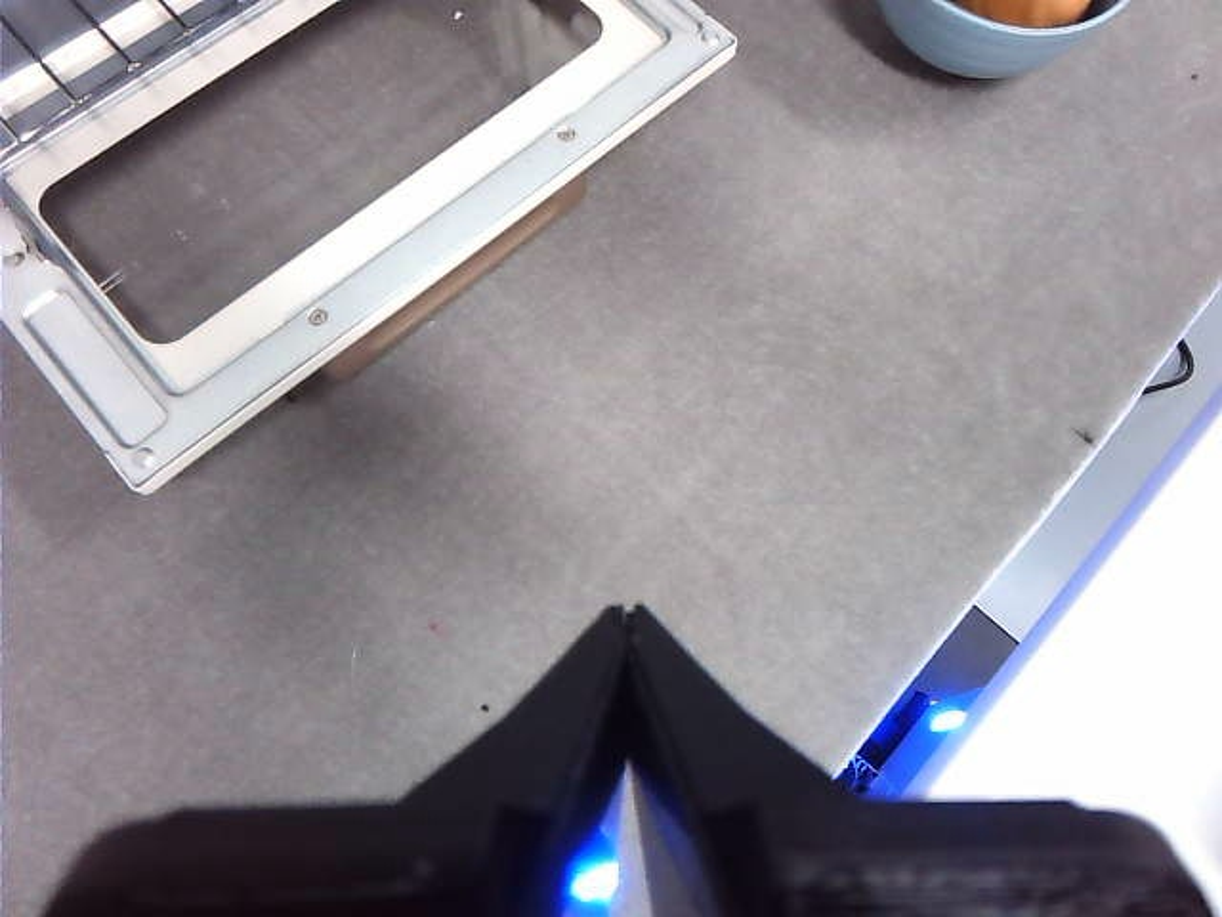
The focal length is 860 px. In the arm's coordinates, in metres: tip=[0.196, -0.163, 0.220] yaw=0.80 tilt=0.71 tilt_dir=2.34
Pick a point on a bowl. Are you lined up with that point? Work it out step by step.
Bowl: pixel (974, 42)
Going straight down, the gripper lands at: (616, 737)
Error right in the picture ~ 0.153 m
Error up in the picture ~ 0.280 m
Picture right, in the arm's axes = (cos(yaw), sin(yaw)) = (cos(0.80), sin(0.80)) = (0.697, 0.717)
Picture up, in the arm's axes = (-sin(yaw), cos(yaw)) = (-0.717, 0.697)
Move = error right * picture right + error up * picture up = 0.153 * (0.697, 0.717) + 0.280 * (-0.717, 0.697) = (-0.094, 0.305) m
Target = tip + move = (0.196, -0.163) + (-0.094, 0.305) = (0.102, 0.142) m
Distance to move = sqrt((-0.094)**2 + 0.305**2) = 0.319 m
Lined up (within 0.02 m)? 0.319 >= 0.02, so no
